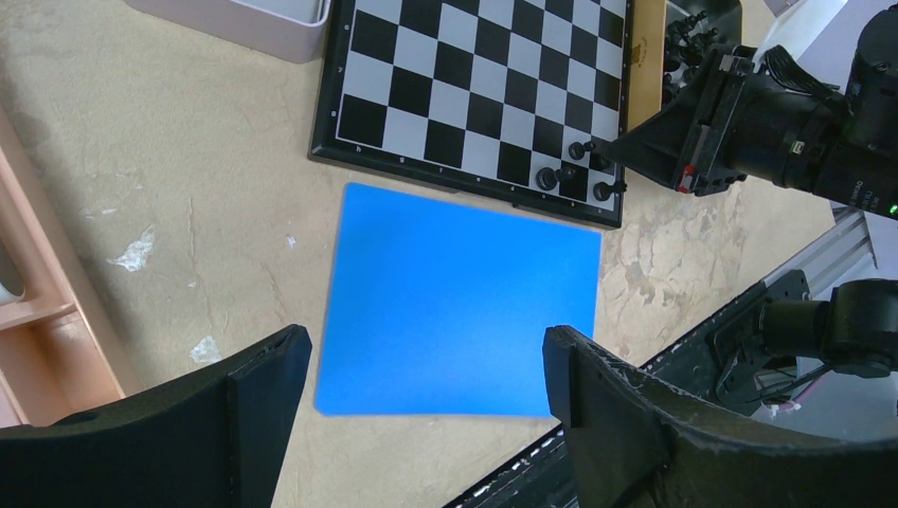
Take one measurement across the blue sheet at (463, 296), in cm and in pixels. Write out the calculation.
True size ≈ 15.8 cm
Edge pixels: (446, 413), (476, 209)
Size in pixels = √((476 − 446)² + (413 − 209)²) = 206 px
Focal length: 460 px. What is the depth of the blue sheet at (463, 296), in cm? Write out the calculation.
Distance = focal length × true size ÷ size in pixels = 460 × 15.8 ÷ 206 = 35.3 cm
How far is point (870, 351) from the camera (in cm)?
40.3
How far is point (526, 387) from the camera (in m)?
0.37
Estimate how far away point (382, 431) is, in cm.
32.4
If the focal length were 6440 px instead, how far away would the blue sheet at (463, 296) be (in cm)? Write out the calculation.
Distance = focal length × true size ÷ size in pixels = 6440 × 15.8 ÷ 206 = 493.9 cm
